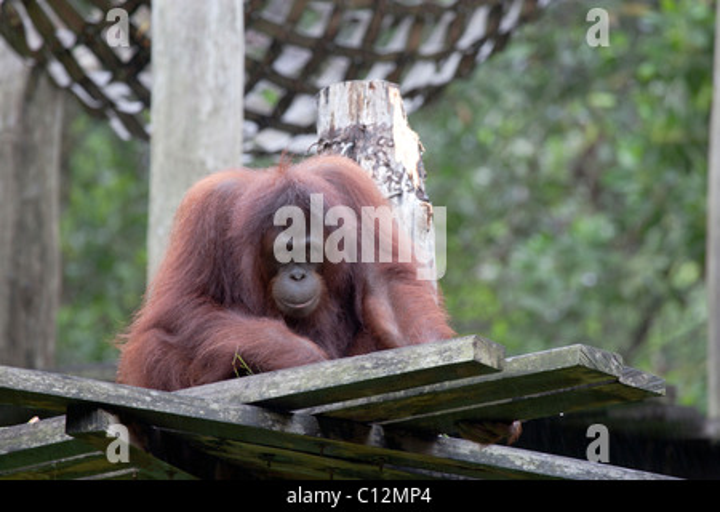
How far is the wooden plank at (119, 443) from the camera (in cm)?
496.5
